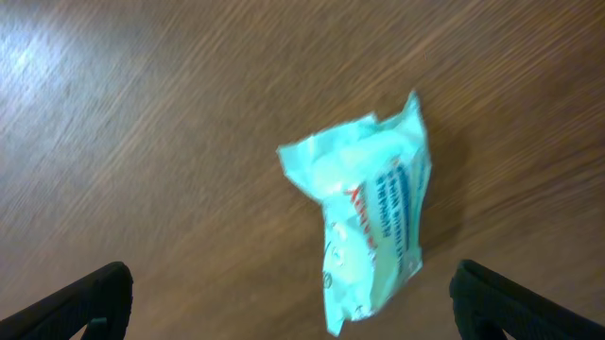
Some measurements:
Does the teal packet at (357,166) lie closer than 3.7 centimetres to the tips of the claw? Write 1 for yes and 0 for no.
0
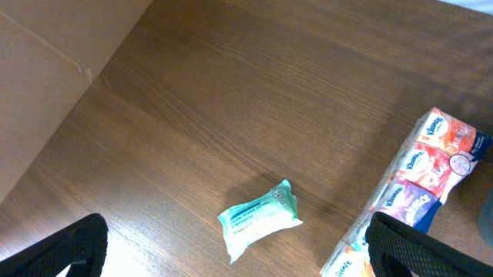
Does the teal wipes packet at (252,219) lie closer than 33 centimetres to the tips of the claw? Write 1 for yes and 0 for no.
1
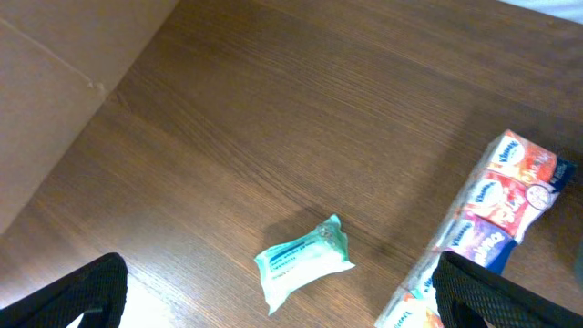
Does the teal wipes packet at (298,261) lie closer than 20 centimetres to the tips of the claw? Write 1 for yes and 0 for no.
0
